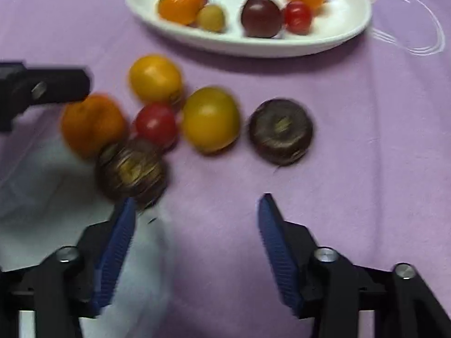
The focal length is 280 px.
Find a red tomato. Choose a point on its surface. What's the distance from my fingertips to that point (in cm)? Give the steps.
Where the fingertips would meet: pixel (200, 206), depth ≈ 12.9 cm
Red tomato: pixel (156, 125), depth ≈ 17.0 cm
Ahead = object depth − fingertip depth = 17.0 − 12.9 = 4.1 cm
Right of the fingertips ≈ -2.6 cm
Down from the fingertips ≈ -3.8 cm
Total distance = √(ahead² + right² + down²) = √(4.1² + (-2.6)² + (-3.8)²) = 6.2 cm
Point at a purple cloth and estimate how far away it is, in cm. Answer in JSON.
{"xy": [427, 168], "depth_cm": 14.9}
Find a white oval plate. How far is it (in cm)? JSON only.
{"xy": [346, 14], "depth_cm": 24.9}
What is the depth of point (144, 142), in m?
0.163
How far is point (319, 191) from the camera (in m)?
0.156
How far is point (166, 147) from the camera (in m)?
0.179
